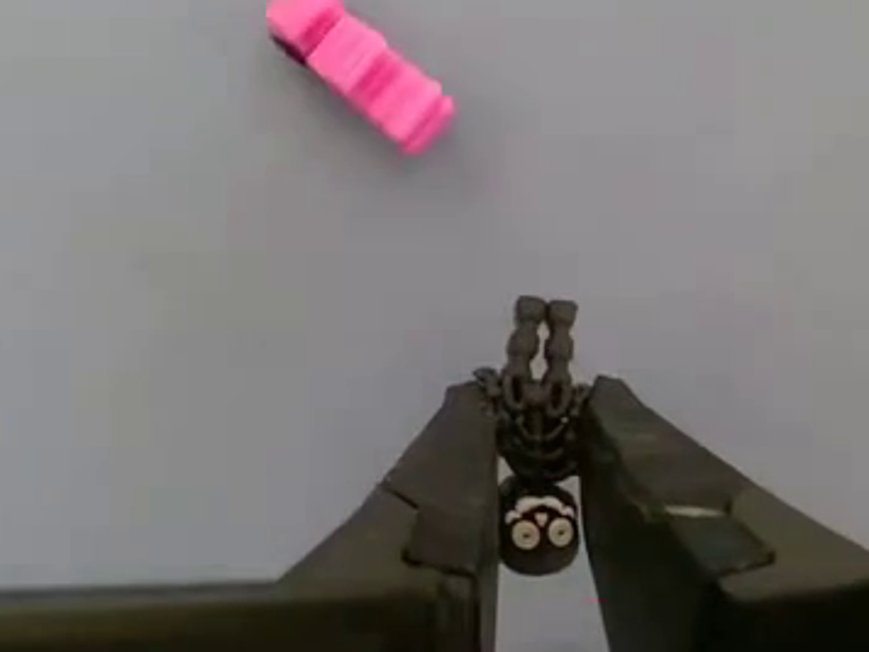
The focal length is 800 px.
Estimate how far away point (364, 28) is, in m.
0.124
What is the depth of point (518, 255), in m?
0.136
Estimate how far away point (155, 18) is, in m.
0.139
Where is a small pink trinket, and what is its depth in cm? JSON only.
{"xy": [399, 96], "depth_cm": 12.4}
